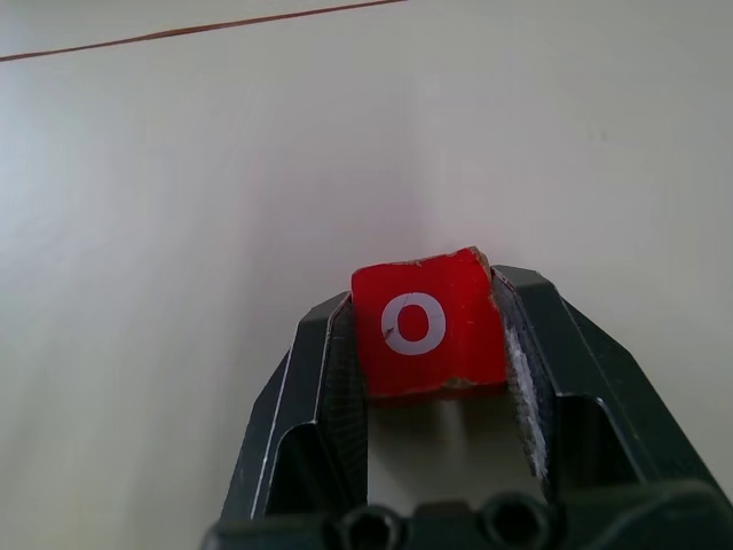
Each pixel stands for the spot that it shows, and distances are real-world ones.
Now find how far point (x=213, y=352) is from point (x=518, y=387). About 7 cm.
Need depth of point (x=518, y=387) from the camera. About 8 cm.
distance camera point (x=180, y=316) About 12 cm.
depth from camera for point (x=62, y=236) About 14 cm.
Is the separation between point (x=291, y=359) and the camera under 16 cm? Yes.
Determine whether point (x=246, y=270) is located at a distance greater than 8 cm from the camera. Yes.
